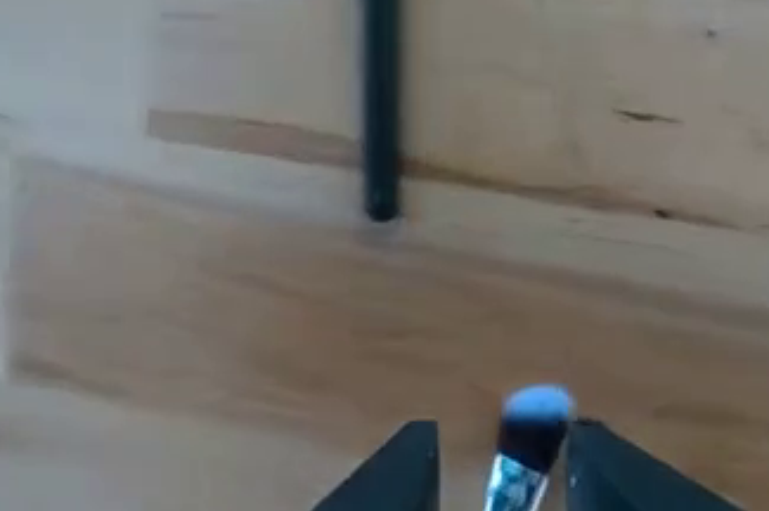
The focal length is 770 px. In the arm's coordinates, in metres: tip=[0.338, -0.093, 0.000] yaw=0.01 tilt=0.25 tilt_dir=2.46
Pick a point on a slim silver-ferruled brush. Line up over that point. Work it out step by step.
Slim silver-ferruled brush: pixel (538, 408)
Going straight down, the gripper lands at: (524, 424)
Error right in the image ≈ 0.002 m
Error up in the image ≈ 0.002 m
Image right, in the arm's axes = (cos(yaw), sin(yaw)) = (cos(0.01), sin(0.01)) = (1.000, 0.010)
Image up, in the arm's axes = (-sin(yaw), cos(yaw)) = (-0.010, 1.000)
Move = error right × image right + error up × image up = 0.002 × (1.000, 0.010) + 0.002 × (-0.010, 1.000) = (0.002, 0.002) m
New position = tip + move = (0.338, -0.093) + (0.002, 0.002) = (0.340, -0.091) m
Distance to move = √(0.002² + 0.002²) = 0.003 m
Lined up already (within 0.02 m)? 0.003 < 0.02, so yes
